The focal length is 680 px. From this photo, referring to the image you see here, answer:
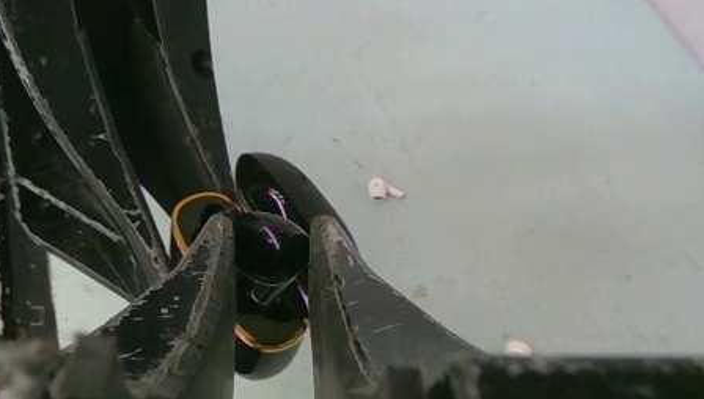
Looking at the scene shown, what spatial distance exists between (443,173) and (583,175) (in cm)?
13.9

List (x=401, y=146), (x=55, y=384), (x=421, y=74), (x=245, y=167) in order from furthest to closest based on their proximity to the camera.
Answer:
(x=421, y=74) > (x=401, y=146) > (x=245, y=167) > (x=55, y=384)

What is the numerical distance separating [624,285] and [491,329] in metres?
0.135

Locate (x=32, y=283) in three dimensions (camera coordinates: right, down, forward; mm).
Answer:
(-227, 60, 463)

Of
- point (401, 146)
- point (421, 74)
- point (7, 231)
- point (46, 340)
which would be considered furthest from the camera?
point (421, 74)

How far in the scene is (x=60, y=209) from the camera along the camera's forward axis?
8.30 inches

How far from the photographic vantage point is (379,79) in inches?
25.72

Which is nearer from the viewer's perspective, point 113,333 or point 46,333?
point 113,333

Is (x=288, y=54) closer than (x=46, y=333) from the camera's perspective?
No

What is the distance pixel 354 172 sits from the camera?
1.920 feet

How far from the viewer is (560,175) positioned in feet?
2.110

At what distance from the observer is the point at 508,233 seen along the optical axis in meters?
0.591

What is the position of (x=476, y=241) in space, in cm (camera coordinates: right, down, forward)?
(10.1, 3.3, 57.8)

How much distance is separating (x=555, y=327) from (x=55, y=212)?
43.4cm

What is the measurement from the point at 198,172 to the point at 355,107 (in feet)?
1.406

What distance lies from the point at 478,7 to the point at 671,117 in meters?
0.228

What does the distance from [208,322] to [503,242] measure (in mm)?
514

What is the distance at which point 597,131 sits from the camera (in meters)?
0.688

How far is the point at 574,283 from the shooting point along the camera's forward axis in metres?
0.581

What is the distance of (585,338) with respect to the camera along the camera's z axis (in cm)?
55.5

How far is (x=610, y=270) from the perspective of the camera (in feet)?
1.959

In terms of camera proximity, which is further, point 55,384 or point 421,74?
point 421,74

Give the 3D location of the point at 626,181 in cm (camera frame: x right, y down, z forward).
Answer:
(25.3, -1.8, 66.2)
